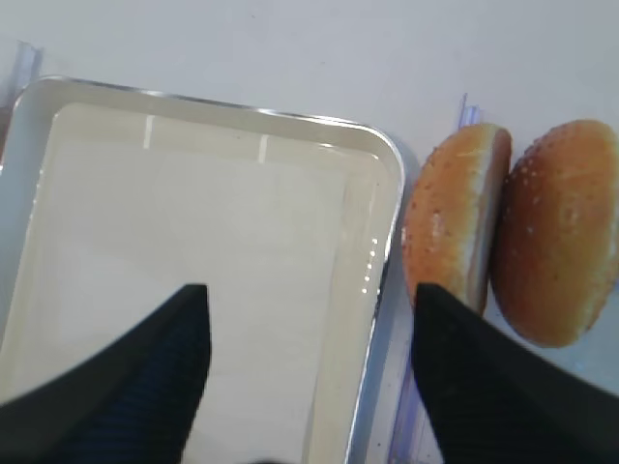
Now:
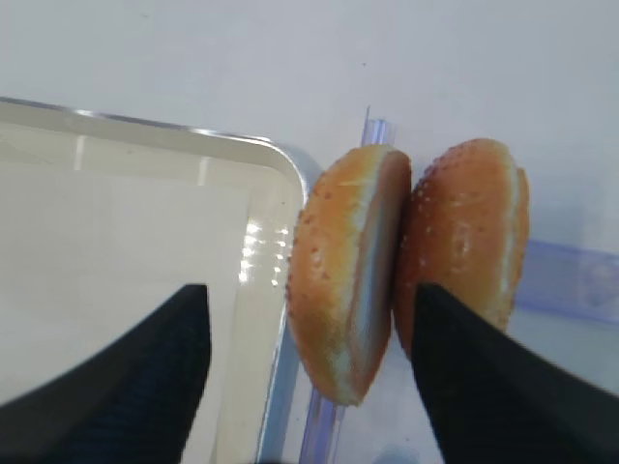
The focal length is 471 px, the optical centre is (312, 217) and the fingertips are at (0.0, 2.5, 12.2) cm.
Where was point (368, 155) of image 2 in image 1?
[480, 130]
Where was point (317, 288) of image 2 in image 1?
[439, 244]
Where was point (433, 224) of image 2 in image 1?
[541, 195]
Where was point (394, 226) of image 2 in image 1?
[499, 199]
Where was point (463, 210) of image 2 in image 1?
[571, 181]
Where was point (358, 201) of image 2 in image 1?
[476, 169]
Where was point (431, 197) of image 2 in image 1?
[538, 171]
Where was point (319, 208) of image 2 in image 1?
[438, 176]
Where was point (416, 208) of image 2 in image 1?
[520, 182]
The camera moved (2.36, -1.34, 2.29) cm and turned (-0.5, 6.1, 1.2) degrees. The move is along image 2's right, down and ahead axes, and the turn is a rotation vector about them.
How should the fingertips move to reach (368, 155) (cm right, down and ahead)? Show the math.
In image 1: (480, 130)
Lens distortion: small
With the camera's turn undone = (480, 130) rotated by (0.5, -6.1, -1.2) degrees = (424, 126)
Shift in x = 424 - 368 = 56 px
Pixels from centre = 424 - 312 = 112 px
Depth = (focal length · move right - pixels from centre · move ahead) / shift = (471 · 2.36 - 112 · 2.29) / 56 = (1111.56 - 256.48) / 56 = 855.08 / 56 = 15.3 cm
Right of the camera = (x - centre x) · depth / focal length = (368 - 312) · 15.3 / 471 = 1.8 cm
Down from the camera = (y - centre y) · depth / focal length = (155 - 217) · 15.3 / 471 = -2.0 cm
Offset = (right, down, depth) - fingertips = (1.8, -2.0, 15.3) - (0.0, 2.5, 12.2) = (1.8, -4.5, 3.1) cm
Between the fingers? no
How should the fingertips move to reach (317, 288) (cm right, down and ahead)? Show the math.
In image 1: (439, 244)
Lens distortion: small
With the camera's turn undone = (439, 244) rotated by (0.5, -6.1, -1.2) degrees = (387, 237)
Shift in x = 387 - 317 = 70 px
Pixels from centre = 387 - 312 = 75 px
Depth = (focal length · move right - pixels from centre · move ahead) / shift = (471 · 2.36 - 75 · 2.29) / 70 = (1111.56 - 171.75) / 70 = 939.81 / 70 = 13.4 cm
Right of the camera = (x - centre x) · depth / focal length = (317 - 312) · 13.4 / 471 = 0.1 cm
Down from the camera = (y - centre y) · depth / focal length = (288 - 217) · 13.4 / 471 = 2.0 cm
Offset = (right, down, depth) - fingertips = (0.1, 2.0, 13.4) - (0.0, 2.5, 12.2) = (0.1, -0.5, 1.2) cm
Between the fingers? maybe
